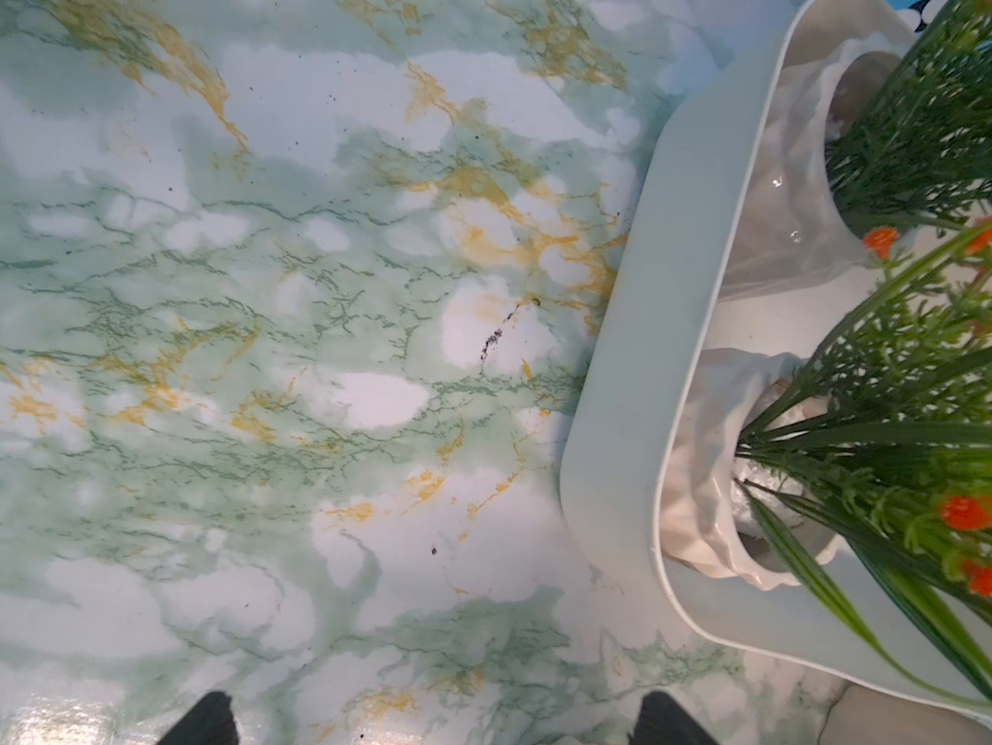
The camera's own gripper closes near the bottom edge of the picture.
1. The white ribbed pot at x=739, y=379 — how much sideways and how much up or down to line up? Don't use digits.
Eleven centimetres to the right and two centimetres up
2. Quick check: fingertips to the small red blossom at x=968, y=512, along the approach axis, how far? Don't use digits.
Four centimetres
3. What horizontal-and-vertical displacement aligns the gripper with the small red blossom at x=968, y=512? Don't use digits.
Thirteen centimetres to the right and one centimetre up
